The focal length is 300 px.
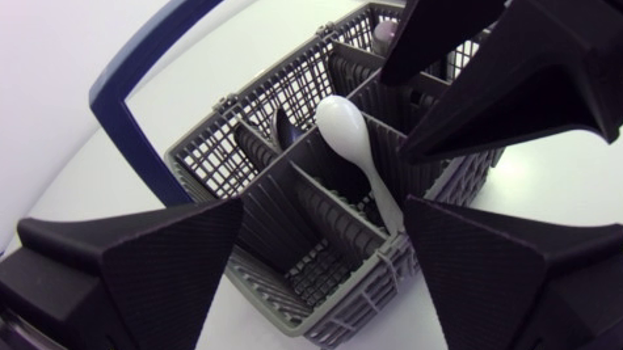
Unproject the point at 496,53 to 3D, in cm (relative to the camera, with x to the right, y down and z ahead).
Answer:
(5.1, -3.2, 6.5)

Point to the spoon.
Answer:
[352,142]

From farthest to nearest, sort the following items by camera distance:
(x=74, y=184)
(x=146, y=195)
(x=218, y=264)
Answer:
(x=74, y=184) → (x=146, y=195) → (x=218, y=264)

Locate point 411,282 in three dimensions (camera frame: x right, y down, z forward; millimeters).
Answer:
(75, 85, 210)

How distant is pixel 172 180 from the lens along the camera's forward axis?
0.369 ft

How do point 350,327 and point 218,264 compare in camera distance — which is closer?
point 218,264

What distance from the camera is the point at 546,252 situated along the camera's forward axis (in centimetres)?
3.9

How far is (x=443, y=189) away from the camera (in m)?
0.139

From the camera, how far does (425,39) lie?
0.124 metres

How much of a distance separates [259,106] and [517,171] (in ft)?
0.763

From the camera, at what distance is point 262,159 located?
0.193m

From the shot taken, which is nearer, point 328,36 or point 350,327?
point 350,327

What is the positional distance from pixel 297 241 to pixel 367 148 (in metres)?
0.090

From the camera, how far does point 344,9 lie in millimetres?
464

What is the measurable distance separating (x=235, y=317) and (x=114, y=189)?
0.278 metres

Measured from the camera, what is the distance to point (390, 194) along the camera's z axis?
18.5 centimetres

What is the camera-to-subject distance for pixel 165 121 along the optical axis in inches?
16.62

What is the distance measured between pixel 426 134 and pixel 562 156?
234 millimetres
